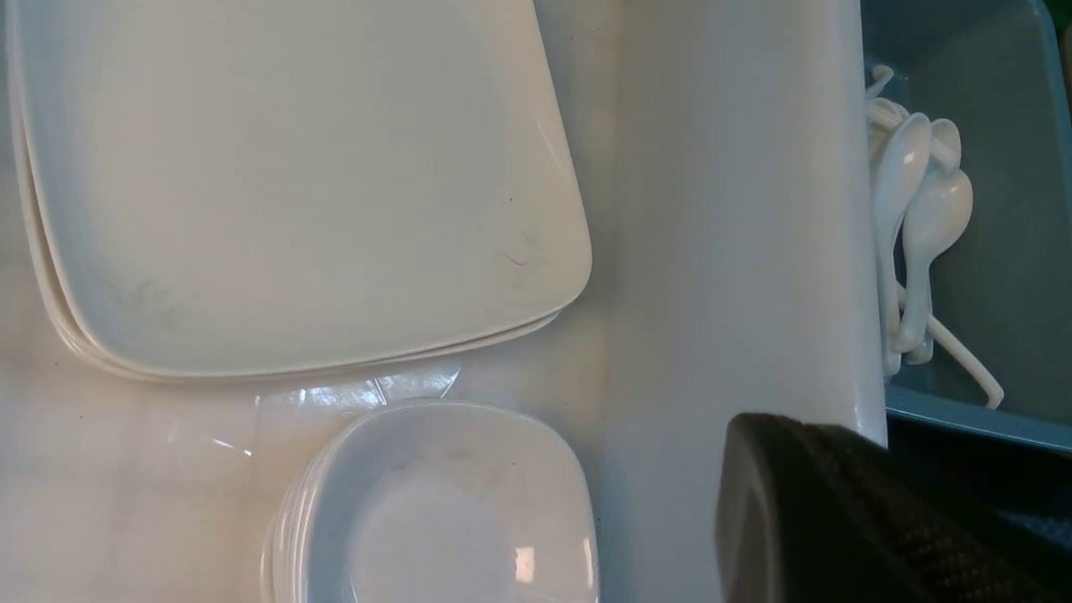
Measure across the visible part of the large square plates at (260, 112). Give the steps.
True size ≈ 24.3 cm
Opposite edges: (15, 128), (554, 93)
Apparent size = √((554 - 15)² + (128 - 93)²) = 540 px
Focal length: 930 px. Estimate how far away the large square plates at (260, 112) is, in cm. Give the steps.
Distance = focal length · true size / apparent size = 930 · 24.3 / 540 = 41.9 cm
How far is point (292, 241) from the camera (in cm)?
39.5
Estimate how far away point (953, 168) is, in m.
0.591
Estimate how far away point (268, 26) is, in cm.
42.0
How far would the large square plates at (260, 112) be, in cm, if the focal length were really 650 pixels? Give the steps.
Distance = focal length · true size / apparent size = 650 · 24.3 / 540 = 29.2 cm
